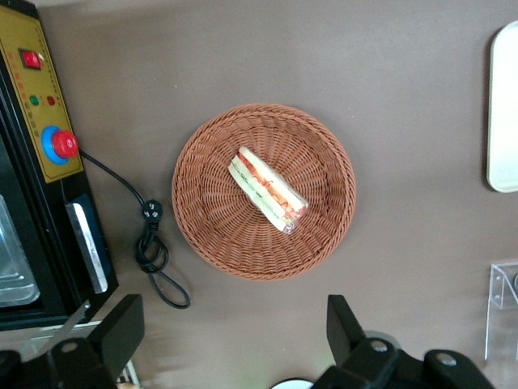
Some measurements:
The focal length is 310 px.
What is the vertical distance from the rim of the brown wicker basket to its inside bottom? 4.5 centimetres
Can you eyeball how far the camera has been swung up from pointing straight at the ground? 16°
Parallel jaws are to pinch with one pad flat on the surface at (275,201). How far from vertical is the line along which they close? 39°
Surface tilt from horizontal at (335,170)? 64°
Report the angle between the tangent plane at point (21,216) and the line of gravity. 89°
